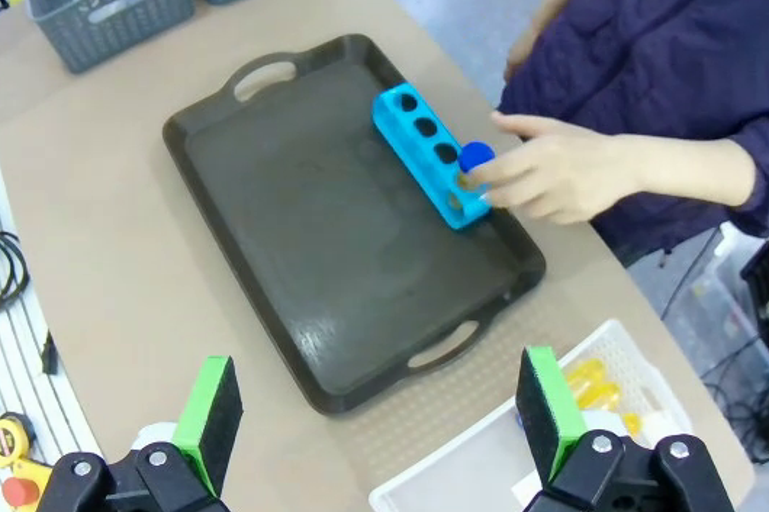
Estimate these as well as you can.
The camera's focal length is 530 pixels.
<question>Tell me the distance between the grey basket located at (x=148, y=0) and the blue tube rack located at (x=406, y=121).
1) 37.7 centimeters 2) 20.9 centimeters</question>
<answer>1</answer>
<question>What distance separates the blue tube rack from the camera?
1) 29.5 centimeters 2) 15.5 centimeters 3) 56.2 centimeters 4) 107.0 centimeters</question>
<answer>3</answer>
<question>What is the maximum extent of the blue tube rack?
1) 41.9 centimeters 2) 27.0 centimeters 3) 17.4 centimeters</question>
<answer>3</answer>
